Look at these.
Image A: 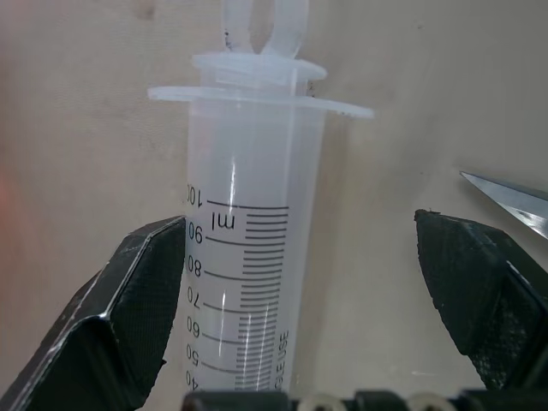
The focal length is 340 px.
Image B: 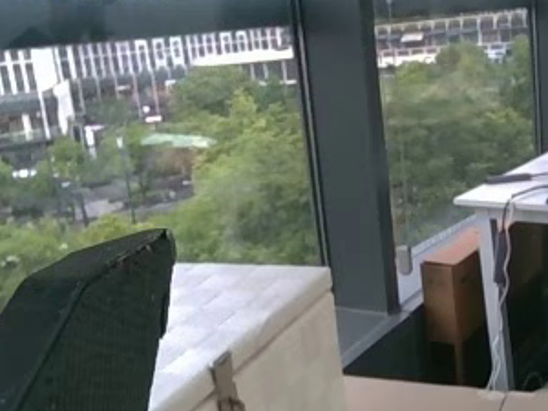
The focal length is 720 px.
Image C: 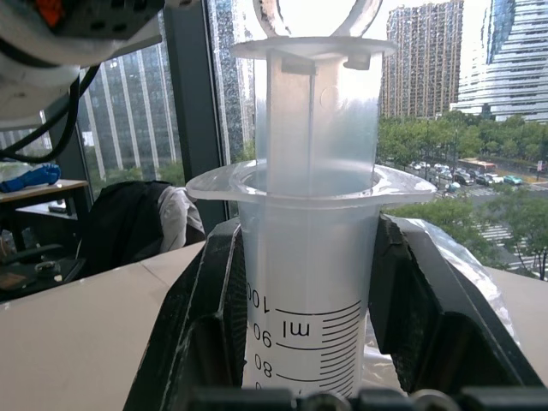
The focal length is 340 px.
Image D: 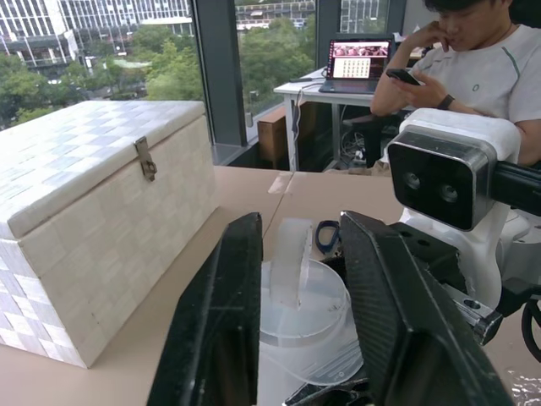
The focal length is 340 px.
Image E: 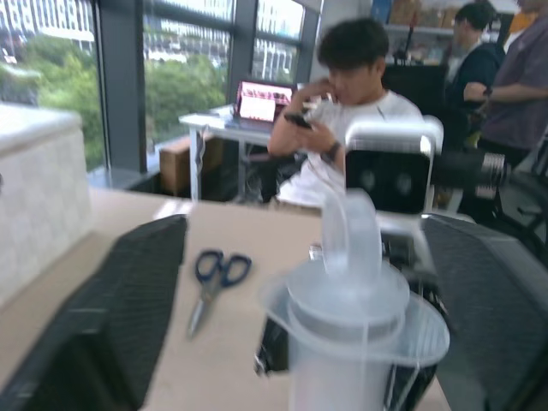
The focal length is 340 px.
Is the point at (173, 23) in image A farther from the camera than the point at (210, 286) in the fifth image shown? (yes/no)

no

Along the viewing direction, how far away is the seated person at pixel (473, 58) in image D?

87.8 cm

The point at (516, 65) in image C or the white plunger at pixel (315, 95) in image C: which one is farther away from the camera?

the point at (516, 65) in image C

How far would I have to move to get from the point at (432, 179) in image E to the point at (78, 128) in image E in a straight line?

43.6 cm

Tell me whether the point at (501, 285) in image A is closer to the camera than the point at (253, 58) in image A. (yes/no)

yes

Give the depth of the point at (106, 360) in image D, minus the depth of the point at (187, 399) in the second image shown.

-6.7 cm

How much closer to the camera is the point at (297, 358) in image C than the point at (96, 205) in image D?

23.0 cm

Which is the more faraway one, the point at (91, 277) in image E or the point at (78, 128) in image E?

the point at (78, 128) in image E

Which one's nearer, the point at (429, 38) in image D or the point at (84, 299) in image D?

the point at (84, 299) in image D

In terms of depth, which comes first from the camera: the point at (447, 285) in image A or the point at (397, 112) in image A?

the point at (447, 285) in image A

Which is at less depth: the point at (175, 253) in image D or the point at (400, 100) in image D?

the point at (175, 253) in image D

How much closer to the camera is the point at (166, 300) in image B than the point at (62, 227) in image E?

34.5 cm

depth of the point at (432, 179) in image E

18.6 cm

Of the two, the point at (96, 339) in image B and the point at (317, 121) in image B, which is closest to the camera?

the point at (96, 339) in image B

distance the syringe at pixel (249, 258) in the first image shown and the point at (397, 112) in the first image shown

6.8 cm

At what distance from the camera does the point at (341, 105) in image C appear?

7.1 cm

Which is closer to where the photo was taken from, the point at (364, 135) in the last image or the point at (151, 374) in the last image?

the point at (151, 374) in the last image

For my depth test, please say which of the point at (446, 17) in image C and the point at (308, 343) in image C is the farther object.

the point at (446, 17) in image C

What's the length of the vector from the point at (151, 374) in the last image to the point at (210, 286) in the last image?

35.9 cm

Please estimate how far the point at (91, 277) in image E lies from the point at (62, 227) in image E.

45.5 cm

